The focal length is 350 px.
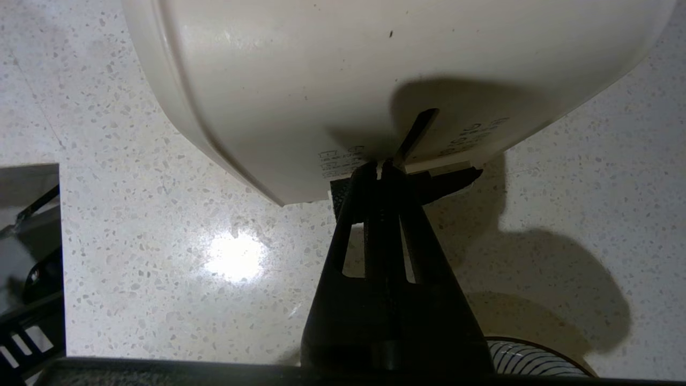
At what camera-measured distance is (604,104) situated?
9.27 inches

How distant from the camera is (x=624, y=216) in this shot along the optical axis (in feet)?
0.758

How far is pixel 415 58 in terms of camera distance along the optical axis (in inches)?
2.70

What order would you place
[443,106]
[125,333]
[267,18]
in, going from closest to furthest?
[267,18], [443,106], [125,333]

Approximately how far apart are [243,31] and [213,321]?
199 mm

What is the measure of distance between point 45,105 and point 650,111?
406 mm

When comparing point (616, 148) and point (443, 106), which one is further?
point (616, 148)

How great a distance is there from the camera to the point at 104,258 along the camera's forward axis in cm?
21.7

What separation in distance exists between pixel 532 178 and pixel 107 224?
28.0cm

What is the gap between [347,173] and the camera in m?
0.126

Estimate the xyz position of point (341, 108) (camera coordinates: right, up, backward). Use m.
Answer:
(-0.001, 0.019, -0.077)

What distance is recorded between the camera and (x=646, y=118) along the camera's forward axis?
23.6 centimetres

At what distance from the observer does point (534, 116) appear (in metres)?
0.101

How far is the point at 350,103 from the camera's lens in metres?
0.075

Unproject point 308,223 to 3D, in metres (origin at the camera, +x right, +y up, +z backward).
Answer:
(-0.023, -0.018, -0.223)

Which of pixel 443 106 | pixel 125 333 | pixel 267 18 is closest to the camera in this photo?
pixel 267 18

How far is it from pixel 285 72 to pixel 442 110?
0.134 feet

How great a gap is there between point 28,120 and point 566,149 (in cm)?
35.5

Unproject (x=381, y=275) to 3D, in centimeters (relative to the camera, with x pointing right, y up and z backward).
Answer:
(0.9, -1.9, -8.2)

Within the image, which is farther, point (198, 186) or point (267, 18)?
point (198, 186)

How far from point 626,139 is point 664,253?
81 millimetres

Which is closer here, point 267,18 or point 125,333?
point 267,18

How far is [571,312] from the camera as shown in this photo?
0.742 ft
